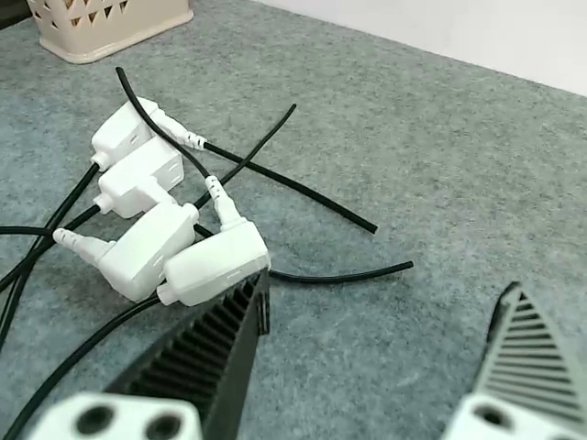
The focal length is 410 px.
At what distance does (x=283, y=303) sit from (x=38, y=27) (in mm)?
355

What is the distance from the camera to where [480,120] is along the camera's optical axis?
33.8 centimetres

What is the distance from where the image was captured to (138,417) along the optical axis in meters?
0.07

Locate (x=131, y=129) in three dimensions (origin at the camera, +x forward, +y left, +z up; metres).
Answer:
(0.259, 0.101, 0.057)

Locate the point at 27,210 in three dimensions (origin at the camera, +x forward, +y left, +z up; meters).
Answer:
(0.250, 0.160, 0.006)

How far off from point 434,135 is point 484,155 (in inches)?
1.55

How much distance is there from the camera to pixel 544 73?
1.276 ft

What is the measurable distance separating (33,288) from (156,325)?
70mm

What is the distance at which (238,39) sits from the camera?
412 mm

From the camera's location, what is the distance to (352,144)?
30.6 cm

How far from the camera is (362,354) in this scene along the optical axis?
0.20 meters

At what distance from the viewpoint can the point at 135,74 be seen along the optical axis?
358 mm

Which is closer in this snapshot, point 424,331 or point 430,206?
point 424,331

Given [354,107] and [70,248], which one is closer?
[70,248]

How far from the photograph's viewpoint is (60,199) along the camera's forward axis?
25.8cm

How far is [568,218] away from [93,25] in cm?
40.2

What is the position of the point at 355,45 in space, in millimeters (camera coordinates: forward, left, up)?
(417, -62, 176)

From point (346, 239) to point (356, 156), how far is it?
80mm

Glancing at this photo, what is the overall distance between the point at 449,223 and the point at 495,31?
241mm

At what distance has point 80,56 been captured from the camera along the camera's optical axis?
36.8 centimetres

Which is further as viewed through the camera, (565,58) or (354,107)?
(565,58)

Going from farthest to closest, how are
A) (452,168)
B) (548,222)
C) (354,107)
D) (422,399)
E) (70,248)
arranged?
(354,107)
(452,168)
(548,222)
(70,248)
(422,399)

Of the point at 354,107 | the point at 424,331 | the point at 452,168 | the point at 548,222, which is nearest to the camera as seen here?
the point at 424,331
